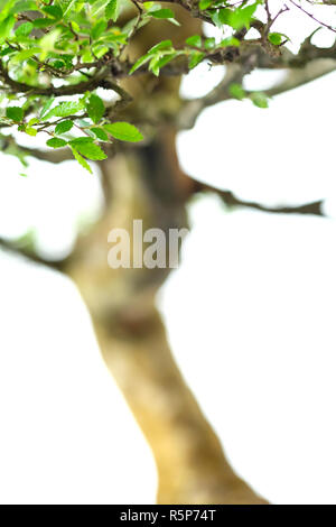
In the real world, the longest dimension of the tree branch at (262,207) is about 3 in.
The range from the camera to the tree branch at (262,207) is 19 in.
